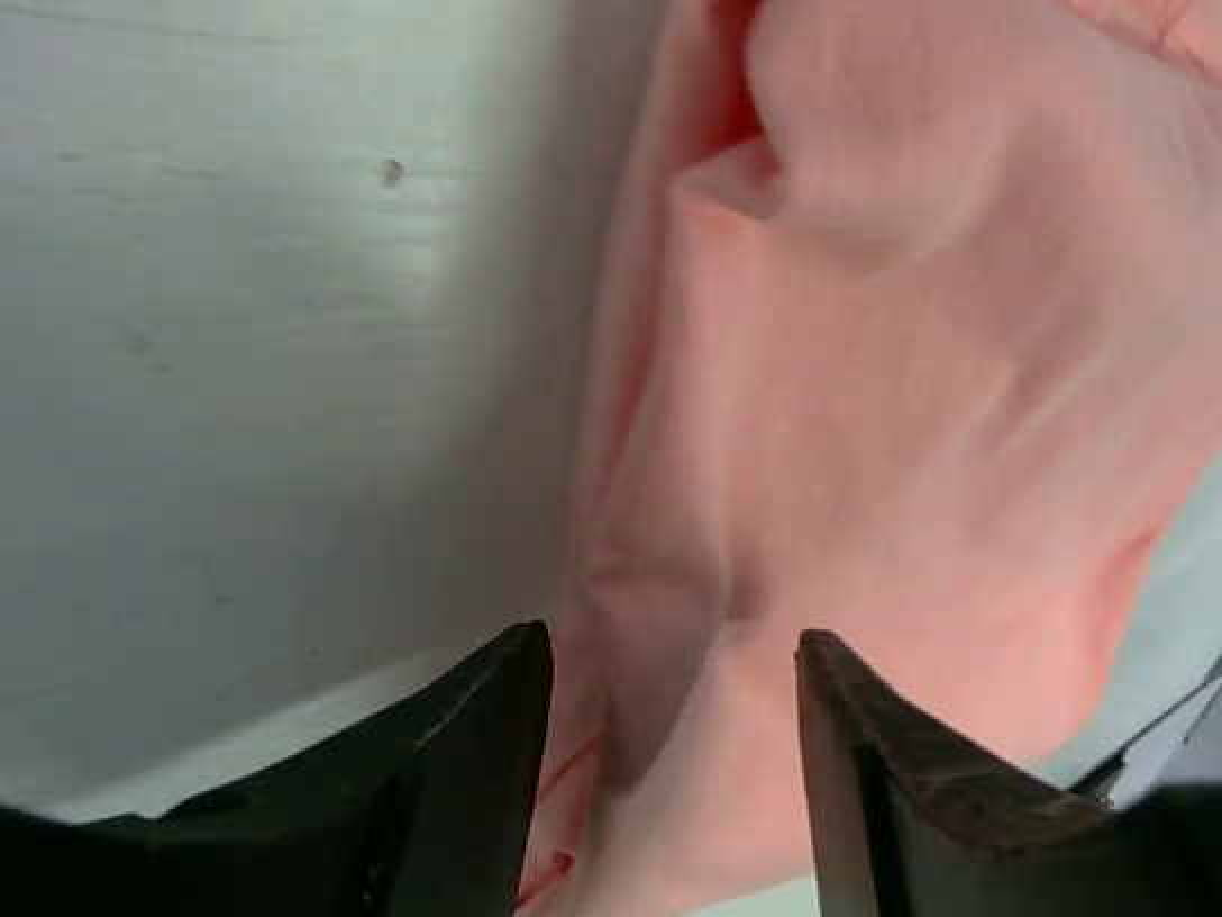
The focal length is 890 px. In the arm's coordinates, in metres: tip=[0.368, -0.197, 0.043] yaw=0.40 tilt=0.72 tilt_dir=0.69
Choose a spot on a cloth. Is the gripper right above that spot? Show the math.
Cloth: at (960, 270)
Spot straight below the gripper: (670, 647)
Offset right in the image ≈ 0.060 m
Offset up in the image ≈ 0.050 m
Image right, in the arm's axes = (cos(yaw), sin(yaw)) = (cos(0.40), sin(0.40)) = (0.921, 0.389)
Image up, in the arm's axes = (-sin(yaw), cos(yaw)) = (-0.389, 0.921)
Move = offset right * image right + offset up * image up = 0.060 * (0.921, 0.389) + 0.050 * (-0.389, 0.921) = (0.036, 0.069) m
New position = tip + move = (0.368, -0.197) + (0.036, 0.069) = (0.404, -0.128) m
Length of the move = sqrt(0.036^2 + 0.069^2) = 0.078 m
Lined up (within 0.02 m)? 0.078 >= 0.02, so no
